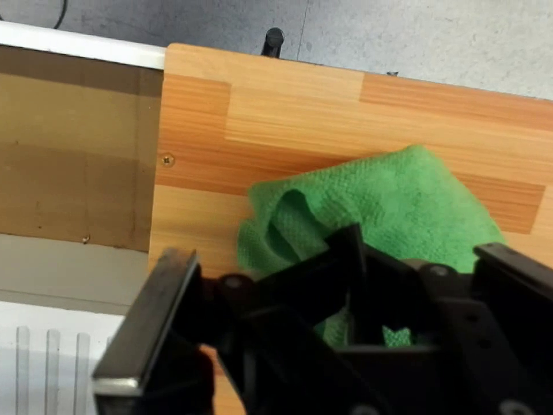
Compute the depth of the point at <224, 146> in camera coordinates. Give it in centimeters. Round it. I'd estimate 23 centimeters.
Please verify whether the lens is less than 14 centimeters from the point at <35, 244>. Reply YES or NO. NO.
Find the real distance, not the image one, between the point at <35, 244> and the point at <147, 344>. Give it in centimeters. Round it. approx 30 centimeters
